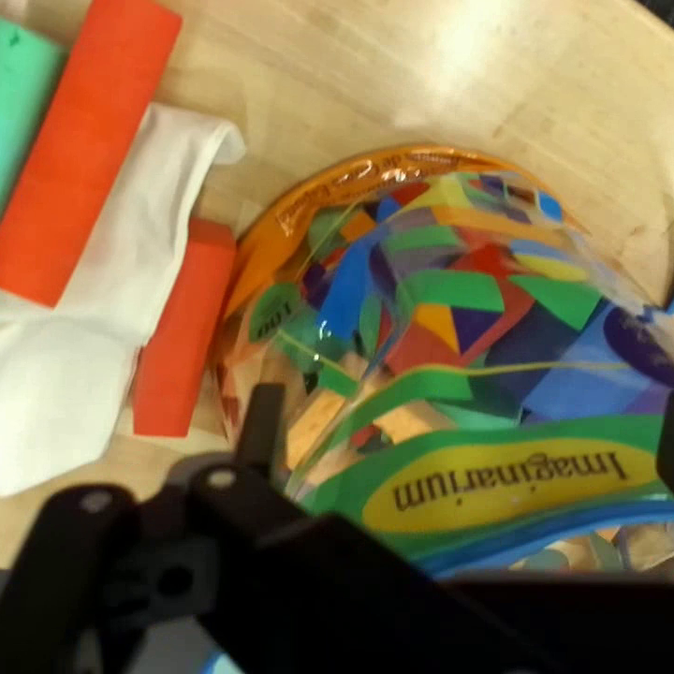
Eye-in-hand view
<question>Width of the orange block at [168, 373] please.
Options: 1.7 cm | 0.9 cm | 3.3 cm</question>
<answer>3.3 cm</answer>
<question>In this picture, how far from the camera is the orange block at [168, 373]?
Options: 79.7 cm | 43.0 cm</question>
<answer>43.0 cm</answer>
